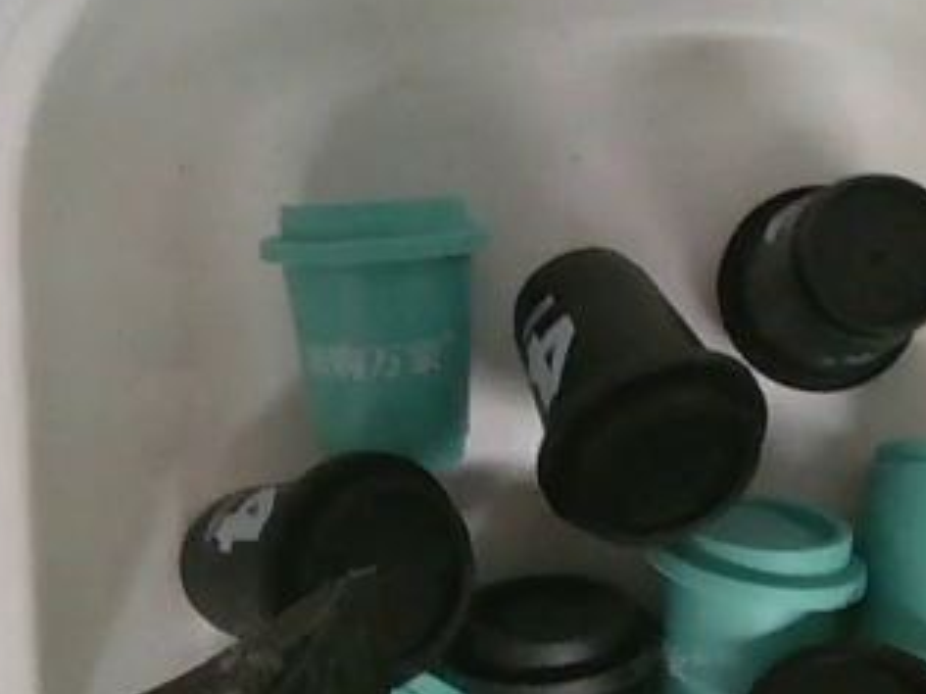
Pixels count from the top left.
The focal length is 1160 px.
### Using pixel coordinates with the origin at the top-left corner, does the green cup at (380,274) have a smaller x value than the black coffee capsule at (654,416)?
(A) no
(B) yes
(B)

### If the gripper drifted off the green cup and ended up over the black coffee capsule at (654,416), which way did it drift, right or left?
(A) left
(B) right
(B)

